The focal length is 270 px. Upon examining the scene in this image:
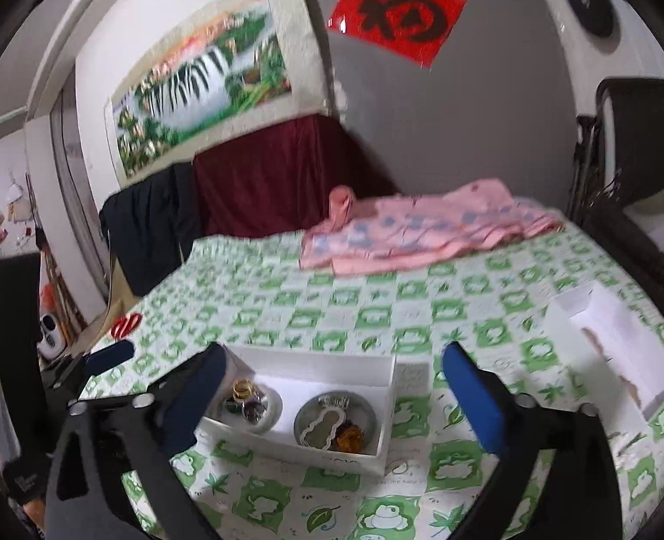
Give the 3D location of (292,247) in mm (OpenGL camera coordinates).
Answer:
(-88, 49, -578)

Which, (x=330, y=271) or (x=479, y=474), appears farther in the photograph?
(x=330, y=271)

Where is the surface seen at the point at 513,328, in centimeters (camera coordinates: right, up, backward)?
(20.2, -6.5, -24.2)

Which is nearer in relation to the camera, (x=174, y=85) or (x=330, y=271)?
(x=330, y=271)

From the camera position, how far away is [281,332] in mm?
337

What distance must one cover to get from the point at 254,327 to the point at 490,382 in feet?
1.08

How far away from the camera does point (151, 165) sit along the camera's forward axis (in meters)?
0.91

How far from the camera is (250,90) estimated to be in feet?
2.19

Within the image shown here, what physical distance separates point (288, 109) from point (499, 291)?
0.71 metres

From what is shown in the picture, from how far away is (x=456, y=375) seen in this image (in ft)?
0.30

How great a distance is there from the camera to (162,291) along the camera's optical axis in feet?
1.75

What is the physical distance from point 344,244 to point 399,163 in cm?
37.5

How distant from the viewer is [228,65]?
2.067ft

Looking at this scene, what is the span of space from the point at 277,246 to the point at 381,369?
439 mm

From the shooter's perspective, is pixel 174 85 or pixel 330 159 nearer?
pixel 330 159

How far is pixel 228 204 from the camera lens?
2.247 feet

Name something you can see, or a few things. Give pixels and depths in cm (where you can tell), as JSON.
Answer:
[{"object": "white cardboard box", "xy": [315, 363], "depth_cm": 23.7}, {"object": "white carton", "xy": [613, 347]}]

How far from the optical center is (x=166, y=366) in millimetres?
304
